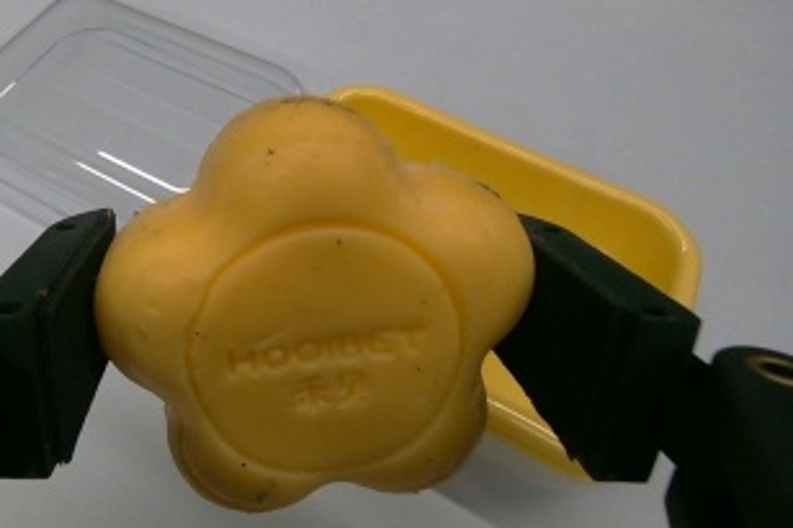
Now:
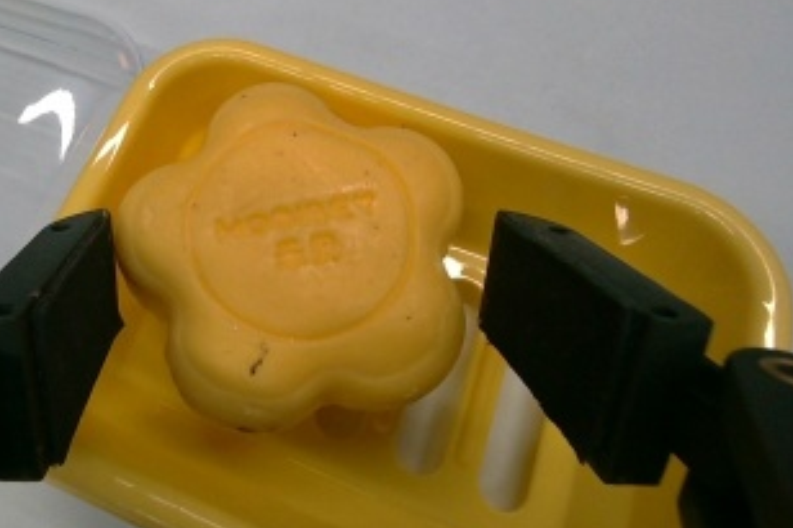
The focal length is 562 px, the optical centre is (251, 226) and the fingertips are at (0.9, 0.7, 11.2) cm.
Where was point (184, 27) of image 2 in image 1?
[338, 77]
